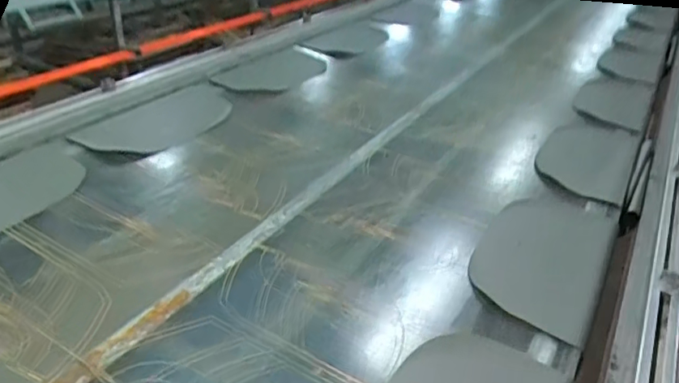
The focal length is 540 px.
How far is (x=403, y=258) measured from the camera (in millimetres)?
1001

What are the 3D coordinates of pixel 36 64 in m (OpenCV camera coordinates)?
(-1.315, -0.551, 2.336)

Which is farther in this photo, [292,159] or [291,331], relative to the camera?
[292,159]

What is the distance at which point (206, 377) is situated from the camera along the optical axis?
0.750m

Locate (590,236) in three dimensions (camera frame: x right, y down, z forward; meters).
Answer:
(0.548, 0.098, 1.175)

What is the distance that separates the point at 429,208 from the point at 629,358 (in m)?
0.450

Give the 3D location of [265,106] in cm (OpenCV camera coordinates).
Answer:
(-20.0, -22.8, 144.6)

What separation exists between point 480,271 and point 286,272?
1.583 ft

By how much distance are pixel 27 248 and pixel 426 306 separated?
27.01 inches

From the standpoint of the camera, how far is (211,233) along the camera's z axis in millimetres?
996

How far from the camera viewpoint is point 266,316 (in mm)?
847

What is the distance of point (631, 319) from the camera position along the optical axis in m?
0.931

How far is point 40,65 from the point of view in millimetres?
2338

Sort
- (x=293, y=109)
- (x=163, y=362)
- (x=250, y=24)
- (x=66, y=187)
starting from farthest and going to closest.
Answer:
(x=250, y=24) → (x=293, y=109) → (x=66, y=187) → (x=163, y=362)

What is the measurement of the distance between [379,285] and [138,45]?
1863 millimetres

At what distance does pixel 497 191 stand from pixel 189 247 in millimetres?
649

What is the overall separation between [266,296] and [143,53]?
182.2 centimetres

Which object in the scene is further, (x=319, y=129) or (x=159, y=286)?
(x=319, y=129)

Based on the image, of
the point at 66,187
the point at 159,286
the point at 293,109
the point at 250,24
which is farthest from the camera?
the point at 250,24

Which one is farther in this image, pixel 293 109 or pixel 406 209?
pixel 293 109

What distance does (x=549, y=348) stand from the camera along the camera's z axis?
83.4 centimetres

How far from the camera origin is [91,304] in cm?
83.4

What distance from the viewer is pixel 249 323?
0.830m
